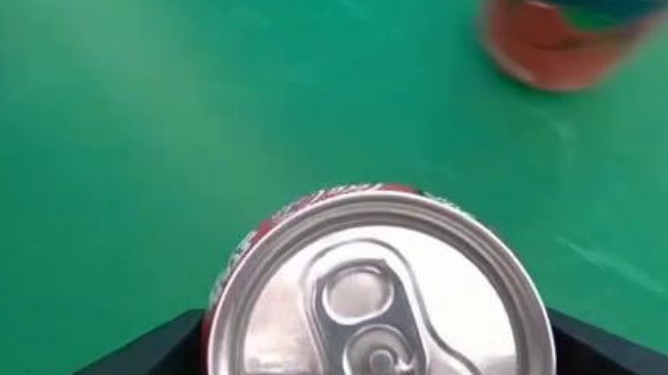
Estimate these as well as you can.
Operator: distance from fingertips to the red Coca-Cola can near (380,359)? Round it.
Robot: 2 centimetres.
